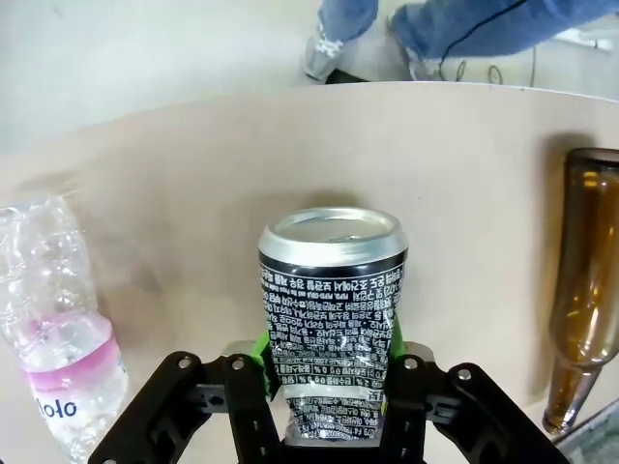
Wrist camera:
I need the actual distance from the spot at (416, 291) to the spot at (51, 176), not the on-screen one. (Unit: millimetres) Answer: About 171 mm apart.
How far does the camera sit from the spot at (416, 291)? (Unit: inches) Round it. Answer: Roughly 6 in from the viewpoint.
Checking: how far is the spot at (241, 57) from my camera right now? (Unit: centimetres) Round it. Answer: Depth: 64 cm.
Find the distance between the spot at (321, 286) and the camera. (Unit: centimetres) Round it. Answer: That's 9 cm.
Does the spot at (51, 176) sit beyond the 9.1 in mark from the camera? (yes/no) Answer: no
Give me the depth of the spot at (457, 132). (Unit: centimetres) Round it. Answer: Roughly 14 cm from the viewpoint.
